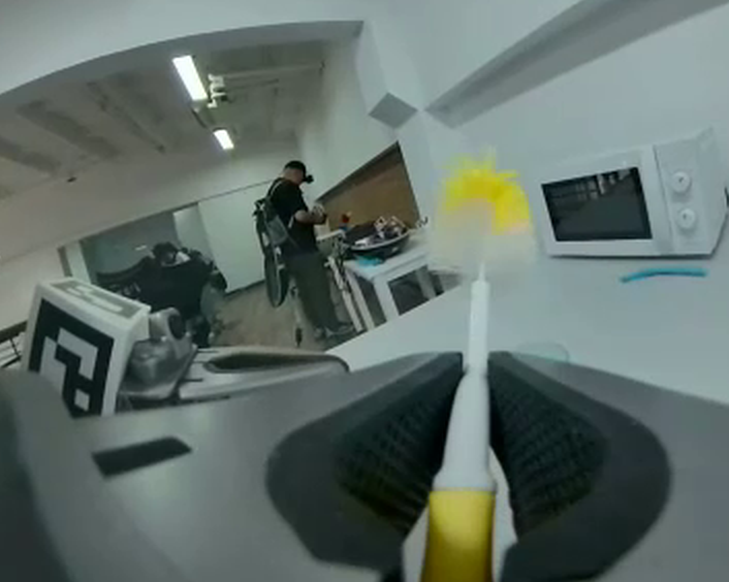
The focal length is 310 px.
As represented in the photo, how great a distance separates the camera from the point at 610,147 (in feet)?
2.405

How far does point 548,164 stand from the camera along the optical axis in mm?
1024

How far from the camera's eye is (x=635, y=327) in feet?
1.200

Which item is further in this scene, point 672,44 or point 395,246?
point 395,246

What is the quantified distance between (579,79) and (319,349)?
2.520 m

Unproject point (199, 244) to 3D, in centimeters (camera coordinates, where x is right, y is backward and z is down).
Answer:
(-286.8, -548.0, -66.5)

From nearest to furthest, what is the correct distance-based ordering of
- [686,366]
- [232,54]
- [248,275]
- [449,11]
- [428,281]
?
[686,366], [449,11], [428,281], [232,54], [248,275]

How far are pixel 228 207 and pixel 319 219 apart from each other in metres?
3.561

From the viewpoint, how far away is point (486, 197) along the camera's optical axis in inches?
5.81

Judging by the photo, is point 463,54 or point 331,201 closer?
point 463,54

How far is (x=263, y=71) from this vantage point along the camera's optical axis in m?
3.090

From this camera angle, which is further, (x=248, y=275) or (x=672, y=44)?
(x=248, y=275)

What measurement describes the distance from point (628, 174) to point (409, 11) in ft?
5.030

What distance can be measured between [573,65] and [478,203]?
1.102 meters

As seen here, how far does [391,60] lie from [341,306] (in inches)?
77.60

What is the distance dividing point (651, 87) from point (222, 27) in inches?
75.83

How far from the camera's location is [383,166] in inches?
108.31

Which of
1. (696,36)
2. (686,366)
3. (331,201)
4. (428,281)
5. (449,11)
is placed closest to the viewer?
(686,366)

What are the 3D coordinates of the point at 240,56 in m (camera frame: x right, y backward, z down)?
(-1.611, -3.007, -2.481)

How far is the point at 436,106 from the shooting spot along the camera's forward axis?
144.2 cm

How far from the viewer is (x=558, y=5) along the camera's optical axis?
21.49 inches

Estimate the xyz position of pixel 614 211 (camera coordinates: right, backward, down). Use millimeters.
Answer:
(519, -502, -143)

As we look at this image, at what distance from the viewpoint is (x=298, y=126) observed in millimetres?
5243
